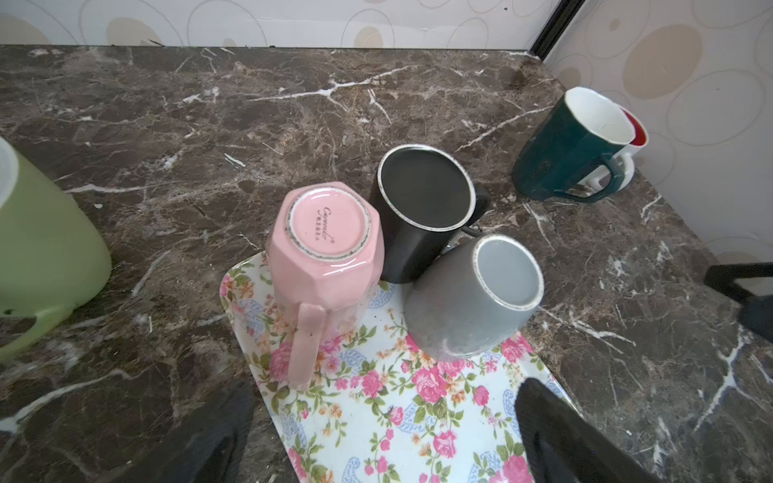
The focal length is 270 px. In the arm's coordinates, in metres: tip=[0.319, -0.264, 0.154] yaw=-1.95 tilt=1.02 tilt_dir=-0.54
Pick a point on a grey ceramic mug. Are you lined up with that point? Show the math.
Grey ceramic mug: pixel (473, 299)
Where the gripper would land if lowered vertically: (337, 406)
Offset right in the image ≈ 0.073 m
Offset up in the image ≈ 0.054 m
Image right, in the arm's axes = (cos(yaw), sin(yaw)) = (cos(-1.95), sin(-1.95)) = (-0.370, -0.929)
Image up, in the arm's axes = (-sin(yaw), cos(yaw)) = (0.929, -0.370)
Move = offset right × image right + offset up × image up = 0.073 × (-0.370, -0.929) + 0.054 × (0.929, -0.370) = (0.023, -0.088) m
Target = tip + move = (0.319, -0.264) + (0.023, -0.088) = (0.342, -0.352) m
Length of the move = √(0.023² + (-0.088)²) = 0.091 m
Lined up (within 0.02 m)? 0.091 ≥ 0.02, so no
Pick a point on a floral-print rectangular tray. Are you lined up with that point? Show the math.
Floral-print rectangular tray: pixel (395, 416)
Where the gripper would land if lowered vertically: (337, 406)
Offset right in the image ≈ 0.047 m
Offset up in the image ≈ -0.007 m
Image right, in the arm's axes = (cos(yaw), sin(yaw)) = (cos(-1.95), sin(-1.95)) = (-0.370, -0.929)
Image up, in the arm's axes = (-sin(yaw), cos(yaw)) = (0.929, -0.370)
Move = offset right × image right + offset up × image up = 0.047 × (-0.370, -0.929) + (-0.007) × (0.929, -0.370) = (-0.024, -0.041) m
Target = tip + move = (0.319, -0.264) + (-0.024, -0.041) = (0.295, -0.305) m
Length of the move = √((-0.024)² + (-0.041)²) = 0.048 m
Lined up (within 0.02 m)? 0.048 ≥ 0.02, so no
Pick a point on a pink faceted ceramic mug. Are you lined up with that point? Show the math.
Pink faceted ceramic mug: pixel (326, 245)
Where the gripper would land if lowered vertically: (337, 406)
Offset right in the image ≈ -0.023 m
Offset up in the image ≈ 0.071 m
Image right, in the arm's axes = (cos(yaw), sin(yaw)) = (cos(-1.95), sin(-1.95)) = (-0.370, -0.929)
Image up, in the arm's axes = (-sin(yaw), cos(yaw)) = (0.929, -0.370)
Move = offset right × image right + offset up × image up = -0.023 × (-0.370, -0.929) + 0.071 × (0.929, -0.370) = (0.074, -0.005) m
Target = tip + move = (0.319, -0.264) + (0.074, -0.005) = (0.393, -0.269) m
Length of the move = √(0.074² + (-0.005)²) = 0.074 m
Lined up (within 0.02 m)? 0.074 ≥ 0.02, so no
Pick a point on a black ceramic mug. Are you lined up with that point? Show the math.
Black ceramic mug: pixel (428, 200)
Where the gripper would land if lowered vertically: (337, 406)
Offset right in the image ≈ 0.048 m
Offset up in the image ≈ 0.122 m
Image right, in the arm's axes = (cos(yaw), sin(yaw)) = (cos(-1.95), sin(-1.95)) = (-0.370, -0.929)
Image up, in the arm's axes = (-sin(yaw), cos(yaw)) = (0.929, -0.370)
Move = offset right × image right + offset up × image up = 0.048 × (-0.370, -0.929) + 0.122 × (0.929, -0.370) = (0.096, -0.090) m
Target = tip + move = (0.319, -0.264) + (0.096, -0.090) = (0.415, -0.354) m
Length of the move = √(0.096² + (-0.090)²) = 0.132 m
Lined up (within 0.02 m)? 0.132 ≥ 0.02, so no
